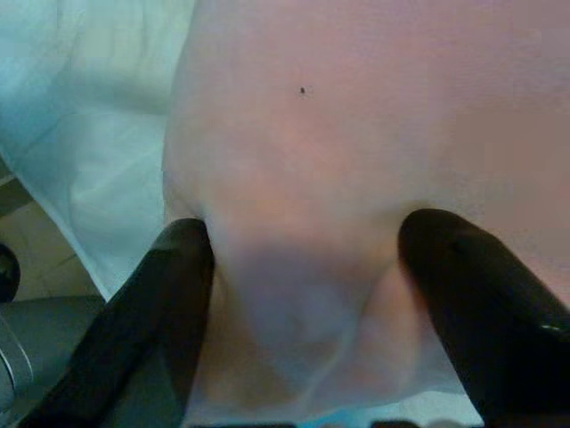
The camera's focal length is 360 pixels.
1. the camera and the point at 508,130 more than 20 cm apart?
no
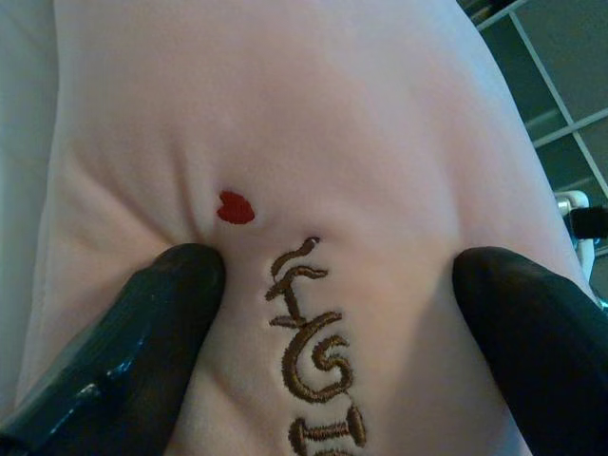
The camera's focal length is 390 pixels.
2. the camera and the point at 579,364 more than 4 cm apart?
yes
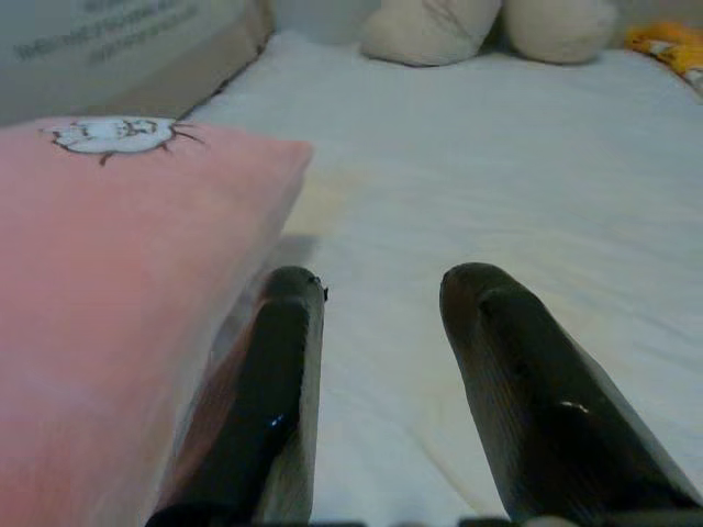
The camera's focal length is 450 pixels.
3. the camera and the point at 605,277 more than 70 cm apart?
no
